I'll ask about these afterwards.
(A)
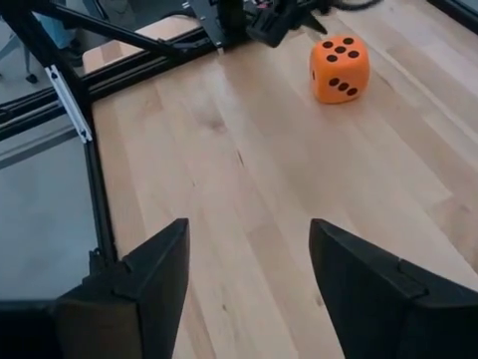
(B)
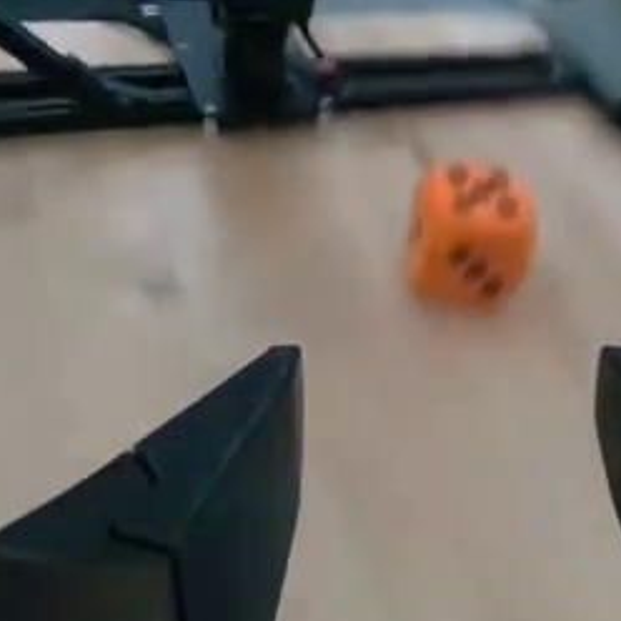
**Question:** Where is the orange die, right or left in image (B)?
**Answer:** right

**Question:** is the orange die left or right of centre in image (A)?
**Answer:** right

